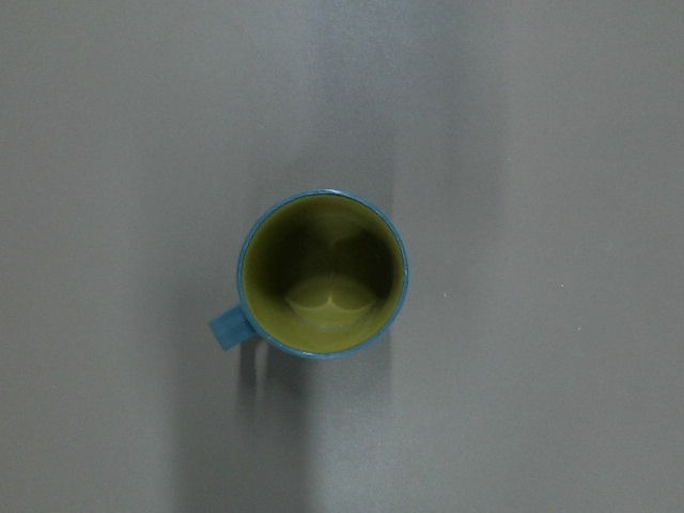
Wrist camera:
For this image, determine the depth of the point at (586,344). Round it.
=> 0.33 m.
Does the gap between the lens and the point at (422,263) exceed 0.5 m? True or false?
=> False.
camera to the point at (286,134) distance pls
Round it.
=> 0.34 m.
Tell me the distance from the viewpoint to the point at (136,200). Round it.
=> 0.34 m.
distance camera the point at (2,366)
Round it.
=> 0.34 m.
Compute the depth of the point at (58,311) in camera coordinates. Round it.
=> 0.34 m.
need distance the point at (58,311) to the point at (422,263)
Round it.
=> 0.25 m.
